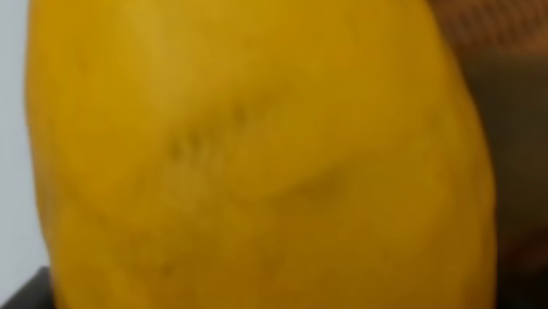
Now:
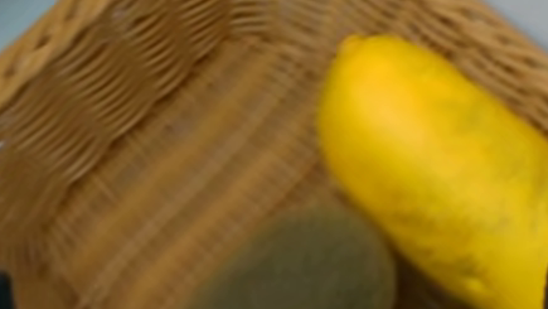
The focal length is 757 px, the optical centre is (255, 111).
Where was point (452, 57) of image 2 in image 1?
out of view
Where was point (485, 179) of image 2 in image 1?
out of view
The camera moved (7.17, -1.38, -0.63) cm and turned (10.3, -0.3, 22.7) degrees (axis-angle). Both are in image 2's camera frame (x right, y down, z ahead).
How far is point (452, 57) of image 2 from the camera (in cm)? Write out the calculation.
Same point in image 1: out of view, so can't triangulate
Depth ≈ 26.3 cm
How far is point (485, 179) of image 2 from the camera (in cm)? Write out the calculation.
Same point in image 1: out of view, so can't triangulate
Depth ≈ 24.1 cm
